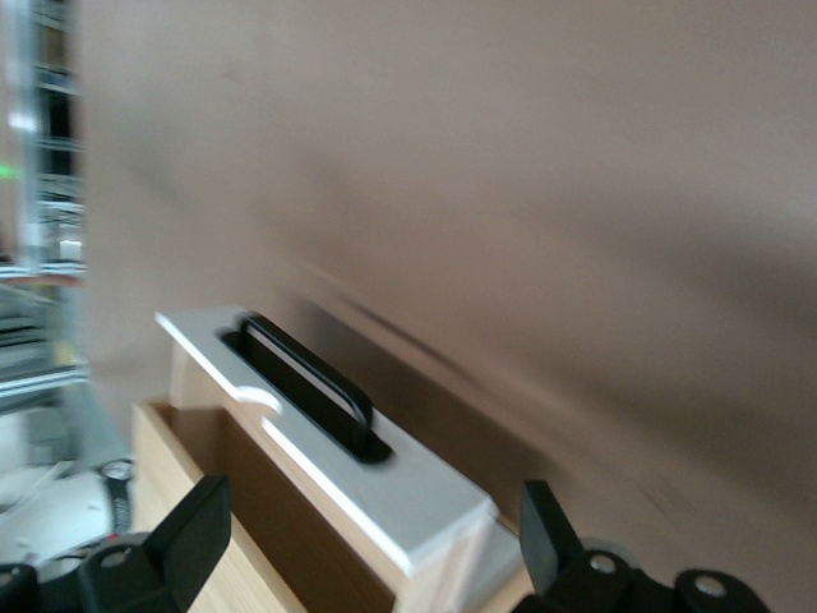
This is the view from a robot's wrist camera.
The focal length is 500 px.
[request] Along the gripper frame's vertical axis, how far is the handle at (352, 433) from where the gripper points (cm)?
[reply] 4.5 centimeters down
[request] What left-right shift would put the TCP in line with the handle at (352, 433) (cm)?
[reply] 2.7 centimeters left
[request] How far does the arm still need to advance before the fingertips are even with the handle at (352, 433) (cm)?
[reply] 16.9 centimeters
